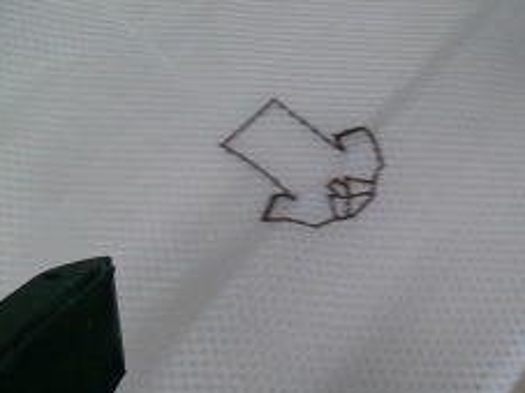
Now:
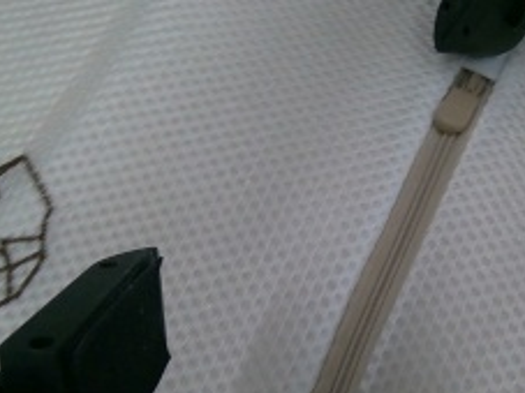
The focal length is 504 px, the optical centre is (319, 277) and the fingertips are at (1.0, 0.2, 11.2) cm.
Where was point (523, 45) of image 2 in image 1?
out of view
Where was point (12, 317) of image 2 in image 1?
[350, 228]
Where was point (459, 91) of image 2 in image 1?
out of view
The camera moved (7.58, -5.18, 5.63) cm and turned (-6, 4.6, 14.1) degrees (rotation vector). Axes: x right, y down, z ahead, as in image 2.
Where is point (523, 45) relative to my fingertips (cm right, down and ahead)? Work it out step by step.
In image 1: out of view, so can't triangulate
Depth by eye ≈ 17.5 cm
Right of the camera ≈ 7.2 cm
Down from the camera ≈ -8.2 cm
From the fingertips = (right, down, depth) − fingertips = (7.2, -8.2, 17.5) − (1.0, 0.2, 11.2) = (6.2, -8.4, 6.3) cm
Would closing now pinch that exact spot? no
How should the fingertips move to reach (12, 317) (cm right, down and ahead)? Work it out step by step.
In image 1: (350, 228)
Lens distortion: small
Without the rotation = (350, 228) rotated by (6, -4.6, -14.1) degrees = (290, 173)
Shift in x = 290 − 12 = 278 px
Pixels from centre = 290 − 319 = -29 px
Depth = (focal length × move right − pixels from centre × move ahead) ÷ shift = (504 × 7.58 − (-29) × 5.63) ÷ 278 = (3820.32 − (-163.27)) ÷ 278 = 3983.59 ÷ 278 = 14.3 cm
Right of the camera = (x − centre x) × depth ÷ focal length = (12 − 319) × 14.3 ÷ 504 = -8.7 cm
Down from the camera = (y − centre y) × depth ÷ focal length = (317 − 277) × 14.3 ÷ 504 = 1.1 cm
From the fingertips = (right, down, depth) − fingertips = (-8.7, 1.1, 14.3) − (1.0, 0.2, 11.2) = (-9.7, 0.9, 3.1) cm
Would closing now pinch that exact spot? no
